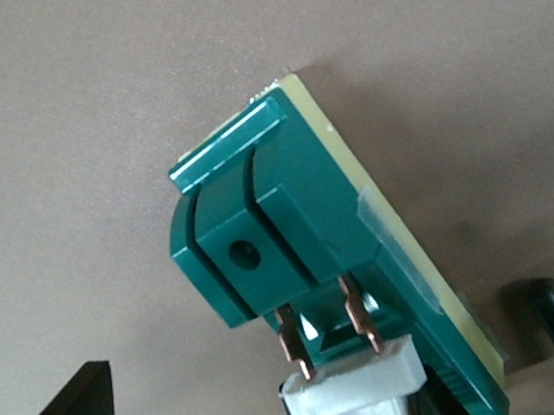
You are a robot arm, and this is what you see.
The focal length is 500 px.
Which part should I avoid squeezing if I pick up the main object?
The thin copper-coloured metal prongs.

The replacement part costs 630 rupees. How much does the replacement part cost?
The replacement part costs 630 rupees.

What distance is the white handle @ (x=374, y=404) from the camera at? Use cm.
13.3 centimeters

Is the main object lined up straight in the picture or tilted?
It is tilted diagonally.

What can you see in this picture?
A green plastic device with copper-coloured metal prongs, a whitish block at one end and a pale yellow edge sits on a plain greyish-brown surface, with dark shapes at the edges of the view.

